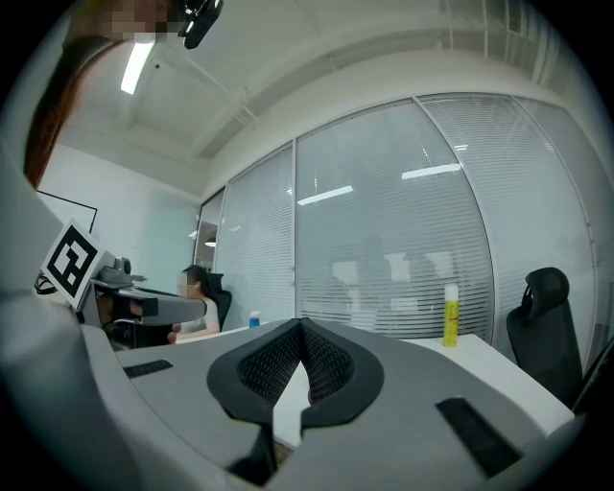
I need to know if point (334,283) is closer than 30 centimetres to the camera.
nope
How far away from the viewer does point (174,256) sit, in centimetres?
The depth is 171.0 centimetres.
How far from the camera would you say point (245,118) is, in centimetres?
Its depth is about 161.7 centimetres.
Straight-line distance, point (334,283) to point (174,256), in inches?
Looks like 91.0 inches.
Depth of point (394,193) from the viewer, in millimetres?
The camera is 678 millimetres from point (394,193).
